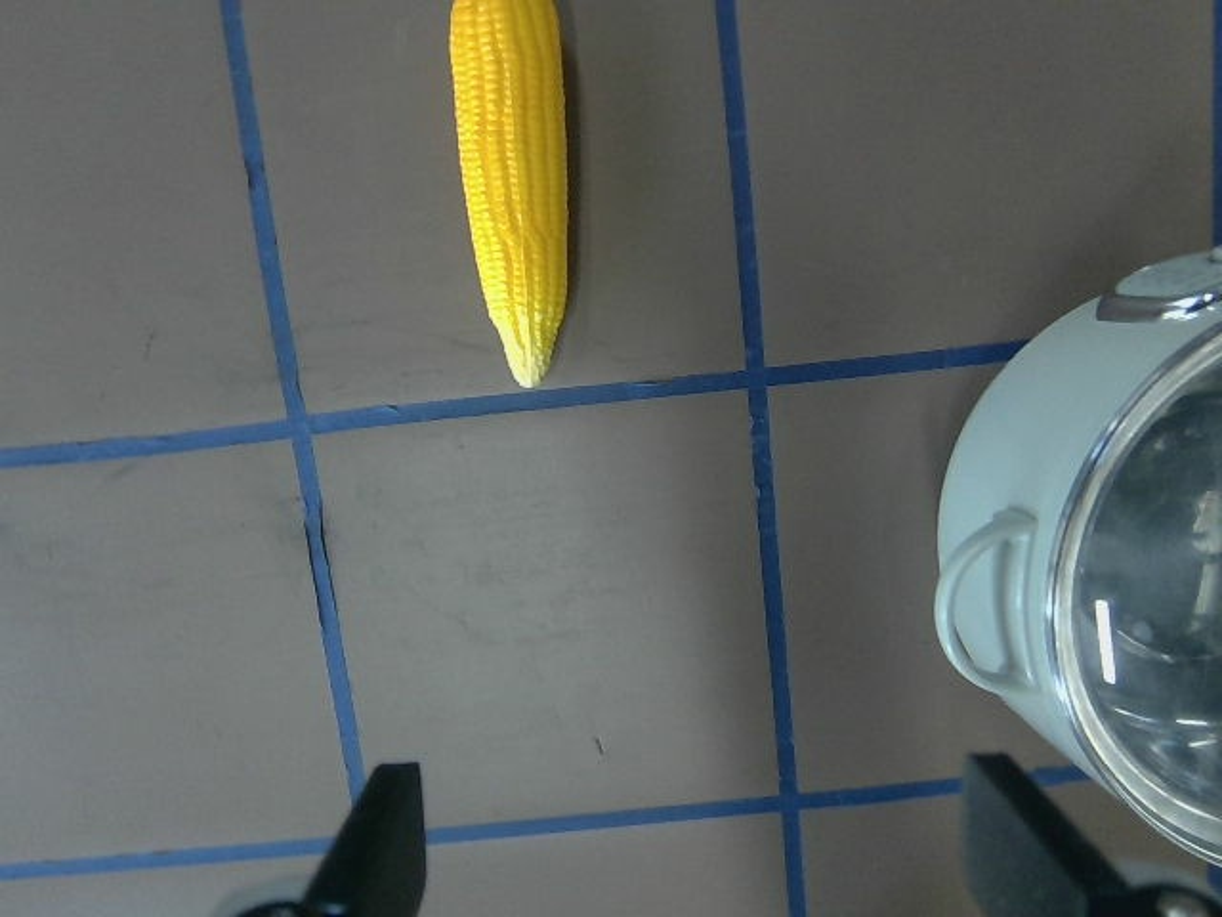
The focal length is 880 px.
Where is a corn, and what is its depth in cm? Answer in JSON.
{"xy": [503, 39], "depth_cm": 38.8}
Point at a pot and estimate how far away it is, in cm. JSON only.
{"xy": [1079, 516], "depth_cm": 32.6}
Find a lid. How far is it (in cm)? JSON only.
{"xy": [1138, 558], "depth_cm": 42.9}
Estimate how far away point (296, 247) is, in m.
0.446
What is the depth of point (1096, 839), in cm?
49.6
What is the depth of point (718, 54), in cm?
43.0
